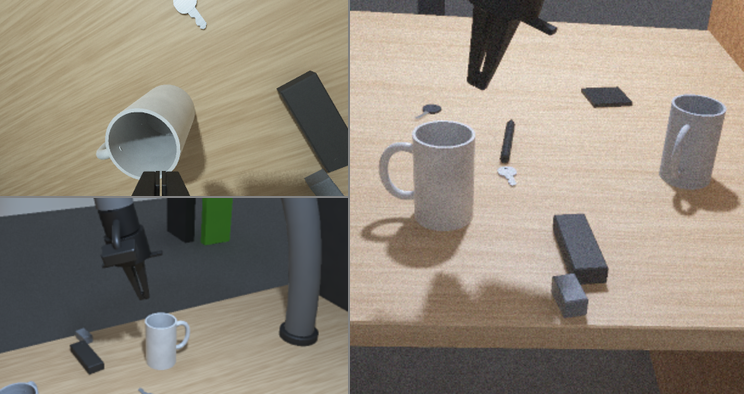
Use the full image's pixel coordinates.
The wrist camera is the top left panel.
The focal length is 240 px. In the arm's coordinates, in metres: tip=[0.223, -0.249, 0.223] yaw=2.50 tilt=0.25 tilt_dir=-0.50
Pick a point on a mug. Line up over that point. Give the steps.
Mug: at (149, 134)
Where the gripper would land: (193, 104)
Gap right in the picture ≈ -0.049 m
Gap up in the picture ≈ -0.036 m
Picture right, in the arm's axes = (cos(yaw), sin(yaw)) = (cos(2.50), sin(2.50)) = (-0.801, 0.598)
Picture up, in the arm's axes = (-sin(yaw), cos(yaw)) = (-0.598, -0.801)
Move = gap right × picture right + gap up × picture up = -0.049 × (-0.801, 0.598) + (-0.036) × (-0.598, -0.801) = (0.061, 0.000) m
Goal = tip + move = (0.223, -0.249) + (0.061, 0.000) = (0.284, -0.249) m
Distance to move = √(0.061² + 0.000²) = 0.061 m
Lined up already (within 0.02 m)? 0.061 ≥ 0.02, so no
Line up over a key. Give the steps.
Key: at (188, 5)
Where the gripper would land: (193, 104)
Gap right in the picture ≈ -0.010 m
Gap up in the picture ≈ 0.106 m
Picture right, in the arm's axes = (cos(yaw), sin(yaw)) = (cos(2.50), sin(2.50)) = (-0.801, 0.598)
Picture up, in the arm's axes = (-sin(yaw), cos(yaw)) = (-0.598, -0.801)
Move = gap right × picture right + gap up × picture up = -0.010 × (-0.801, 0.598) + 0.106 × (-0.598, -0.801) = (-0.055, -0.091) m
Goal = tip + move = (0.223, -0.249) + (-0.055, -0.091) = (0.168, -0.340) m
Distance to move = √((-0.055)² + (-0.091)²) = 0.106 m
Lined up already (within 0.02 m)? 0.106 ≥ 0.02, so no
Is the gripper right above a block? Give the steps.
Block: at (321, 122)
Where the gripper would land: (193, 104)
Gap right in the picture ≈ 0.127 m
Gap up in the picture ≈ -0.003 m
Picture right, in the arm's axes = (cos(yaw), sin(yaw)) = (cos(2.50), sin(2.50)) = (-0.801, 0.598)
Picture up, in the arm's axes = (-sin(yaw), cos(yaw)) = (-0.598, -0.801)
Move = gap right × picture right + gap up × picture up = 0.127 × (-0.801, 0.598) + (-0.003) × (-0.598, -0.801) = (-0.100, 0.078) m
Goal = tip + move = (0.223, -0.249) + (-0.100, 0.078) = (0.123, -0.171) m
Distance to move = √((-0.100)² + 0.078²) = 0.127 m
Lined up (within 0.02 m)? 0.127 ≥ 0.02, so no
